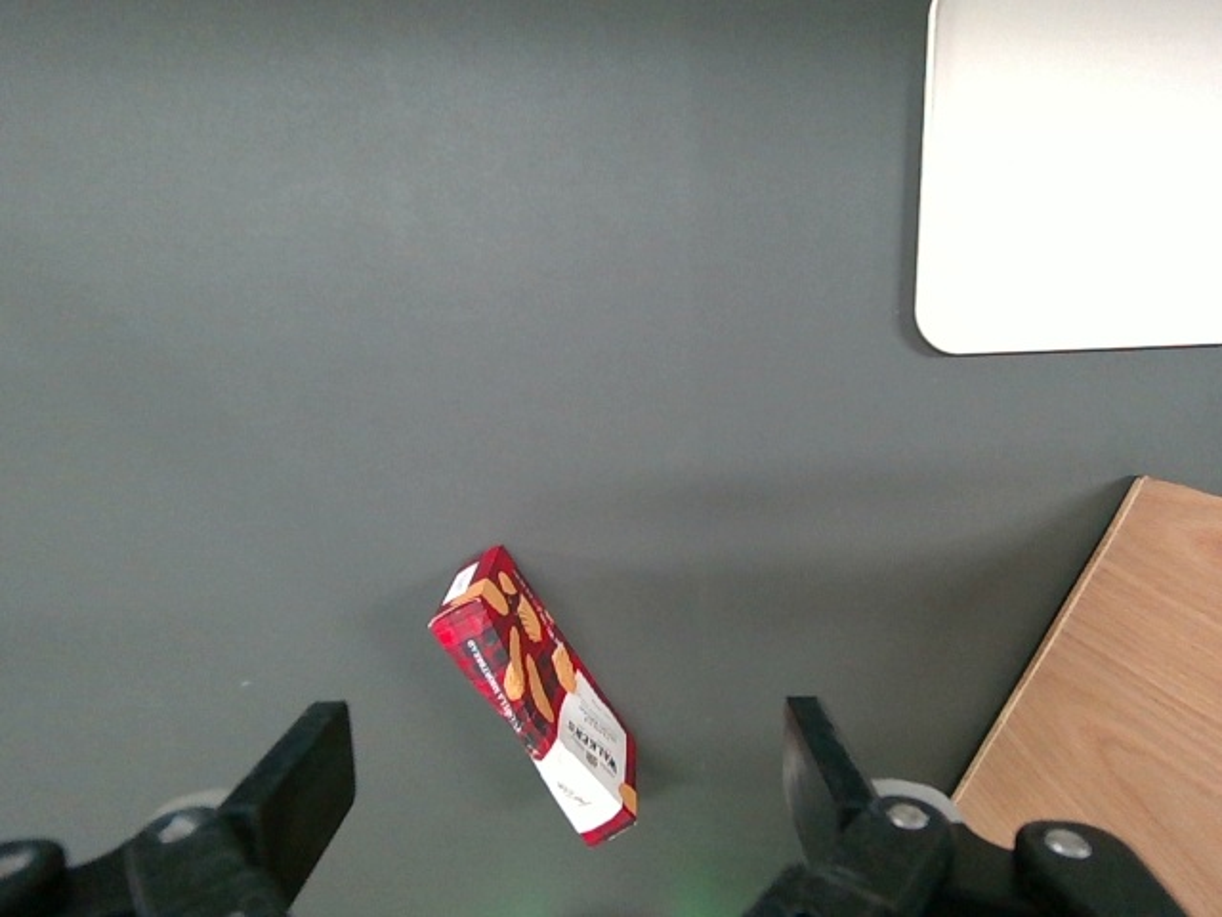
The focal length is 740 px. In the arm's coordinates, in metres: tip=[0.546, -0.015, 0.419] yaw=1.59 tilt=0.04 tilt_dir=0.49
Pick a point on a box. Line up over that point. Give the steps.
Box: at (537, 694)
Going straight down, the gripper lands at: (587, 429)
Offset right in the picture ≈ -0.040 m
Offset up in the picture ≈ -0.186 m
Picture right, in the arm's axes = (cos(yaw), sin(yaw)) = (cos(1.59), sin(1.59)) = (-0.019, 1.000)
Picture up, in the arm's axes = (-sin(yaw), cos(yaw)) = (-1.000, -0.019)
Move = offset right * picture right + offset up * picture up = -0.040 * (-0.019, 1.000) + (-0.186) * (-1.000, -0.019) = (0.187, -0.036) m
New position = tip + move = (0.546, -0.015) + (0.187, -0.036) = (0.733, -0.051) m
Length of the move = sqrt(0.187^2 + (-0.036)^2) = 0.190 m
Lined up already (within 0.02 m)? 0.190 >= 0.02, so no
